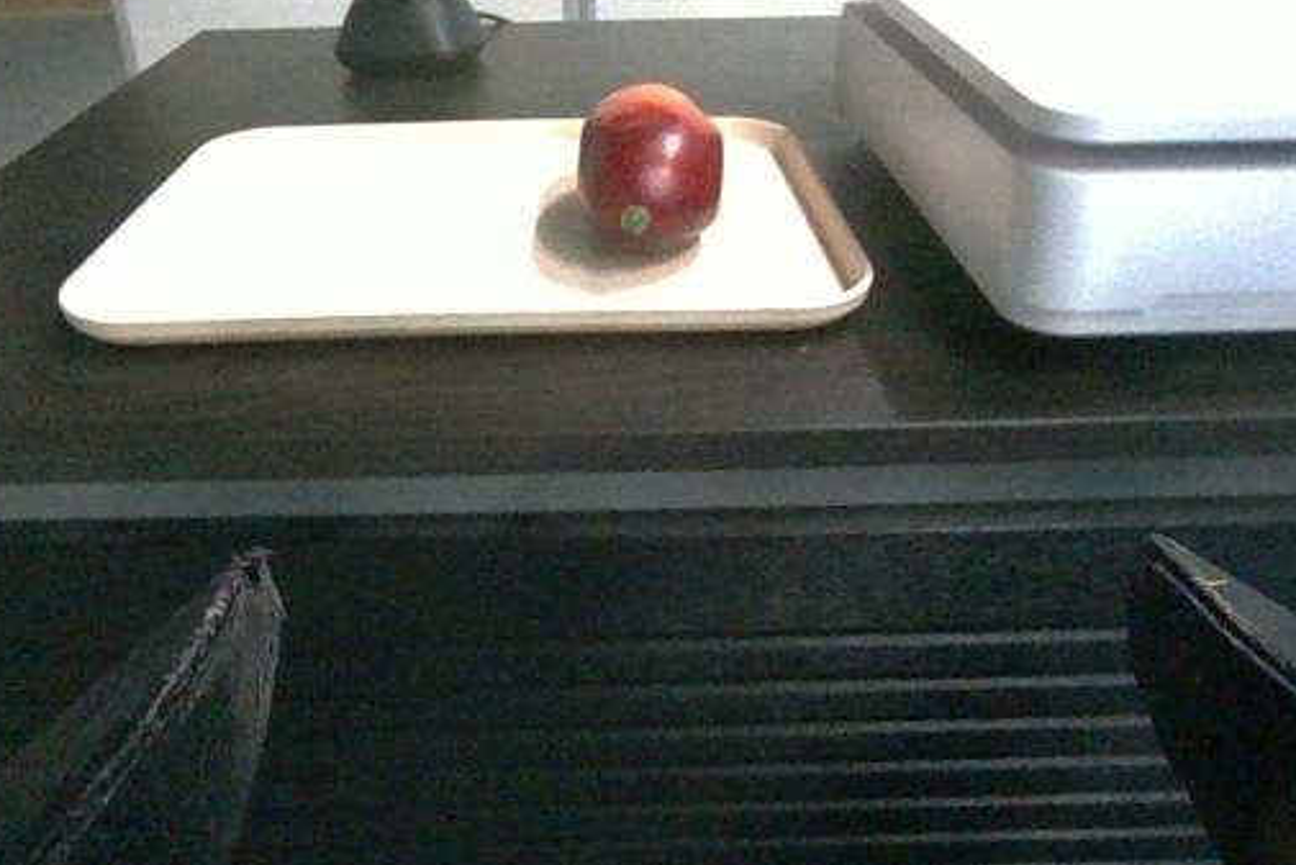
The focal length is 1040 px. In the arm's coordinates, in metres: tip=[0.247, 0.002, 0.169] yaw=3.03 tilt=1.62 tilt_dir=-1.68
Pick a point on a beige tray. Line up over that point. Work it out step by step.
Beige tray: at (327, 234)
Where the gripper would land: below the image
Gap right in the image ≈ -0.129 m
Gap up in the image ≈ 0.355 m
Image right, in the arm's axes = (cos(yaw), sin(yaw)) = (cos(3.03), sin(3.03)) = (-0.994, 0.111)
Image up, in the arm's axes = (-sin(yaw), cos(yaw)) = (-0.111, -0.994)
Move = gap right × image right + gap up × image up = -0.129 × (-0.994, 0.111) + 0.355 × (-0.111, -0.994) = (0.089, -0.367) m
New position = tip + move = (0.247, 0.002) + (0.089, -0.367) = (0.336, -0.365) m
Length of the move = √(0.089² + (-0.367)²) = 0.378 m
Lined up to begin with (within 0.02 m)? 0.378 ≥ 0.02, so no
